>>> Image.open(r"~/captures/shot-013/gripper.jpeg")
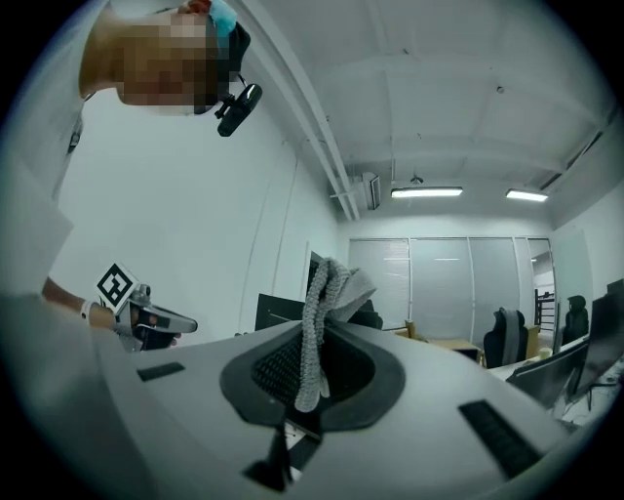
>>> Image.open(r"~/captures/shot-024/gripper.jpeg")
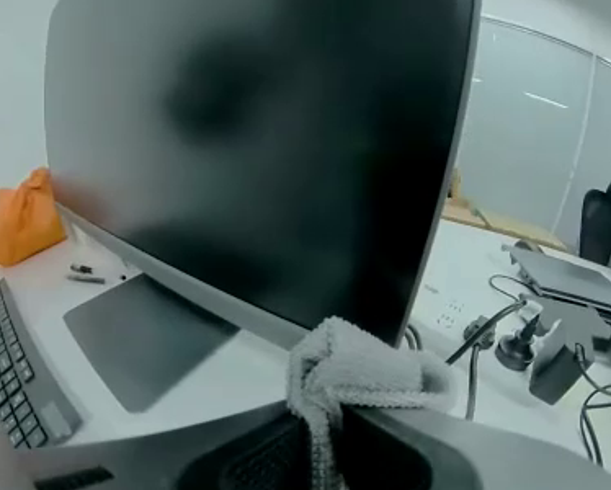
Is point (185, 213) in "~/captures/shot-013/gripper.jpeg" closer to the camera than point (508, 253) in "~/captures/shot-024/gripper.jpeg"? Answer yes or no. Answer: No.
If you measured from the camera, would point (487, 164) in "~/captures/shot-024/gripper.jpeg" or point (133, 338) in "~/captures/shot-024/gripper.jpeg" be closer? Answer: Point (133, 338) in "~/captures/shot-024/gripper.jpeg".
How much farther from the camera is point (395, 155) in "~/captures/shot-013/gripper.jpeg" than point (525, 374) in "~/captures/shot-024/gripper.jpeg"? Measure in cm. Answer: 181 cm.
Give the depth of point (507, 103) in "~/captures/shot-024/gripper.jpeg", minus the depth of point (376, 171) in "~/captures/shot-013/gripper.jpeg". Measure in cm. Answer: -92 cm.
